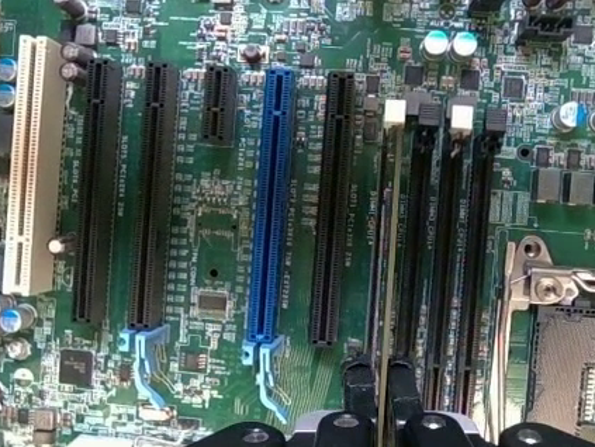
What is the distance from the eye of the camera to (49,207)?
0.636 feet

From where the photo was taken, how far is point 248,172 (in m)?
0.192

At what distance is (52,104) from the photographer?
0.190 metres

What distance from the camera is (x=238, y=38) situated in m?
0.192

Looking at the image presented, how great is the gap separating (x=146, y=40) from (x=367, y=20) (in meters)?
0.077

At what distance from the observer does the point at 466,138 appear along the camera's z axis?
0.176 metres

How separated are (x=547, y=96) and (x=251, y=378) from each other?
0.456 feet

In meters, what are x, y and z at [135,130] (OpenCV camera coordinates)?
(-0.056, -0.033, 0.196)

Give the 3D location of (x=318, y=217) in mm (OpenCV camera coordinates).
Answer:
(7, -2, 184)

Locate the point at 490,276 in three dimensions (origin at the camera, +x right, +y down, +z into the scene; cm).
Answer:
(6.5, 1.8, 18.2)

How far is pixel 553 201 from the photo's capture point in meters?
0.175

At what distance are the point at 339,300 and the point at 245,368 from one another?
41mm

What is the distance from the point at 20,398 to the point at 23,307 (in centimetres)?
3.4

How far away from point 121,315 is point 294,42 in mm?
112

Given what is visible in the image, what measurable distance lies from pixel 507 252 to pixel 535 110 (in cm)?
4.8

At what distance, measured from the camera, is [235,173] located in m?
0.193

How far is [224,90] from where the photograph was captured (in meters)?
0.185

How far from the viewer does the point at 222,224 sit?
0.194 metres
